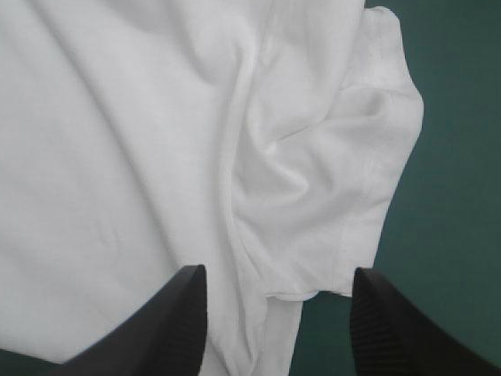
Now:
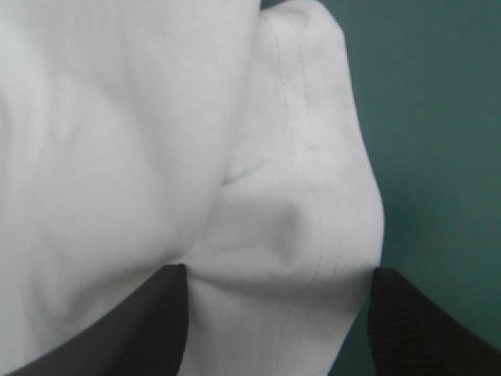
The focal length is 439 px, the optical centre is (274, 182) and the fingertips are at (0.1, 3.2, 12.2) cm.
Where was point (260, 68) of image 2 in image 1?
[361, 32]
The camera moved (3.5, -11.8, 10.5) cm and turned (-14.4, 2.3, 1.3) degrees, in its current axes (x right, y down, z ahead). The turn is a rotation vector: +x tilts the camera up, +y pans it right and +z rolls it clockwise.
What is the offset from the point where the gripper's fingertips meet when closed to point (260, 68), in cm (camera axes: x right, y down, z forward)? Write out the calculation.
Match in image 1: (361, 32)
Lens distortion: small
With the camera's turn undone = (361, 32) rotated by (14.4, -2.3, -1.3) degrees = (348, -106)
Parallax in y = -106 − 68 = -174 px
Pixels from centre = -106 − 182 = -288 px
Depth = (focal length × move down − pixels from centre × move ahead) ÷ parallax = (439 × (-11.8) − (-288) × 10.5) ÷ (-174) = (-5180.2 − (-3024)) ÷ (-174) = -2156.2 ÷ (-174) = 12.4 cm
Right of the camera = (x − centre x) × depth ÷ focal length = (260 − 274) × 12.4 ÷ 439 = -0.4 cm
Down from the camera = (y − centre y) × depth ÷ focal length = (68 − 182) × 12.4 ÷ 439 = -3.2 cm
Offset = (right, down, depth) − fingertips = (-0.4, -3.2, 12.4) − (0.1, 3.2, 12.2) = (-0.5, -6.4, 0.2) cm
If I closed now, would that point be between the fingertips? no
